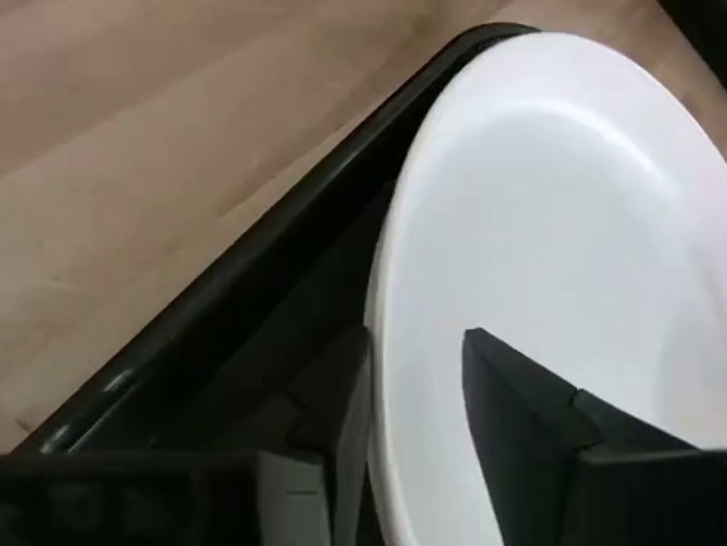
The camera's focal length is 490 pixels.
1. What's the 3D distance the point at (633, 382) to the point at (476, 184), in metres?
0.103m
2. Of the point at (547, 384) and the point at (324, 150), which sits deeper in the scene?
the point at (324, 150)
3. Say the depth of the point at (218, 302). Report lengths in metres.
0.141m
